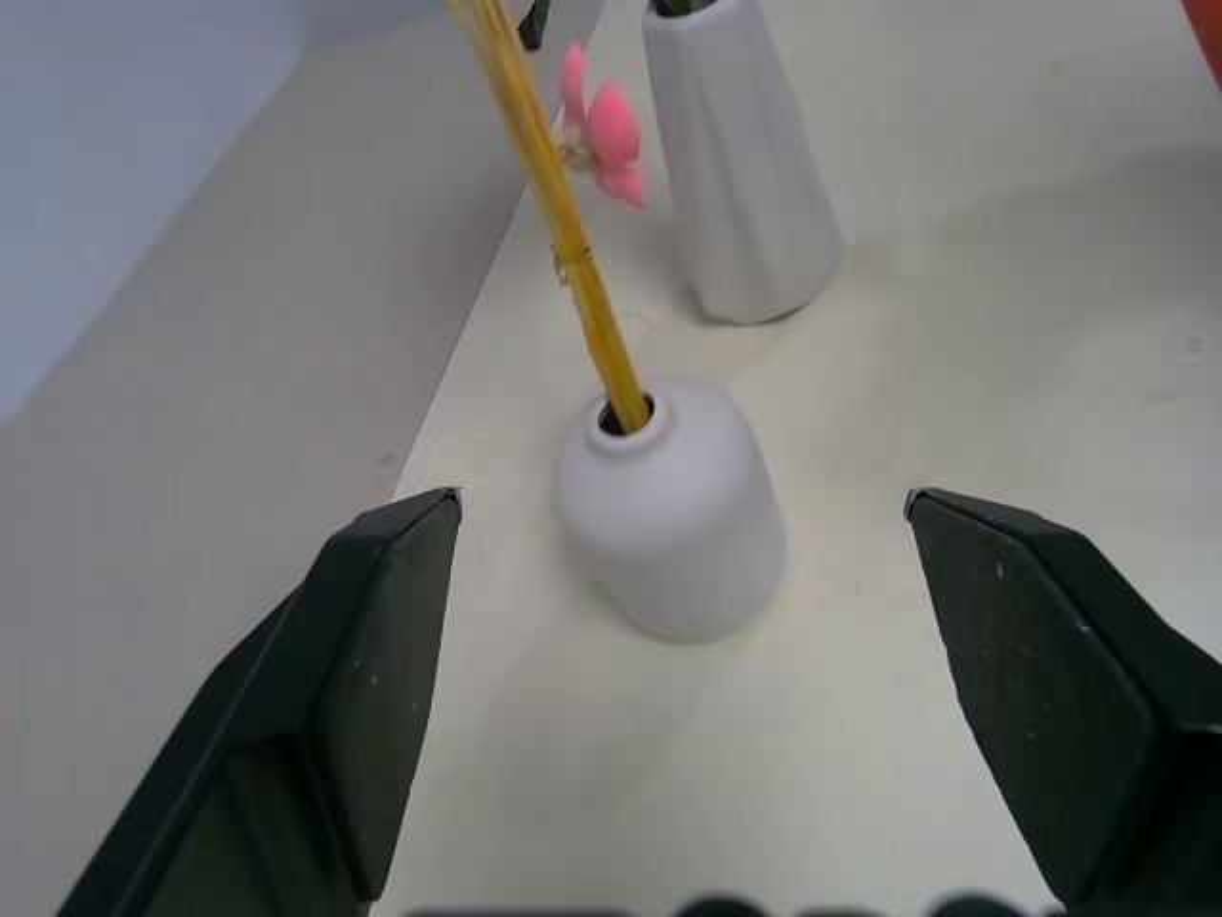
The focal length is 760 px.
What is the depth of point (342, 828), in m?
0.064
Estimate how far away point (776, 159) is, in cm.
31.6
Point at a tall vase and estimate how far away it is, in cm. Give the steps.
Location: (760, 243)
Opposite edges: (669, 174), (802, 133)
Size in the image = √((802 − 669)² + (174 − 133)²) = 139 px
Real size ≈ 6.0 cm
Distance = focal length × real size / size in the image = 760 × 6.0 / 139 = 32.8 cm
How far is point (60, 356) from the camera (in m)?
0.598
